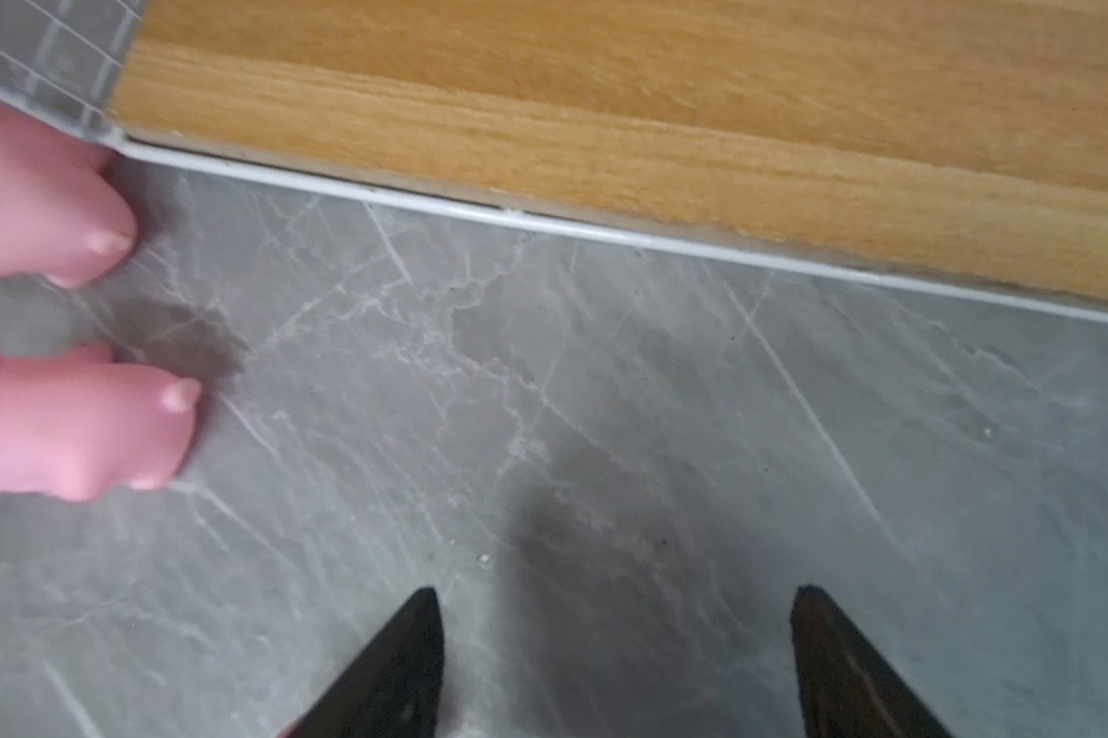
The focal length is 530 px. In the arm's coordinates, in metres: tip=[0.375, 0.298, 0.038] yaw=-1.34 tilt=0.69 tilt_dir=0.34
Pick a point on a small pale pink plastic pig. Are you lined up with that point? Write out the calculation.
Small pale pink plastic pig: at (70, 423)
Where the gripper would land if lowered vertically: (620, 579)
Gap right in the image ≈ -0.105 m
Gap up in the image ≈ 0.032 m
Image right, in the arm's axes = (cos(yaw), sin(yaw)) = (cos(-1.34), sin(-1.34)) = (0.229, -0.973)
Image up, in the arm's axes = (-sin(yaw), cos(yaw)) = (0.973, 0.229)
Move = gap right · image right + gap up · image up = -0.105 · (0.229, -0.973) + 0.032 · (0.973, 0.229) = (0.007, 0.109) m
Target = tip + move = (0.375, 0.298) + (0.007, 0.109) = (0.382, 0.407) m
Length of the move = √(0.007² + 0.109²) = 0.109 m
Lined up (within 0.02 m)? 0.109 ≥ 0.02, so no
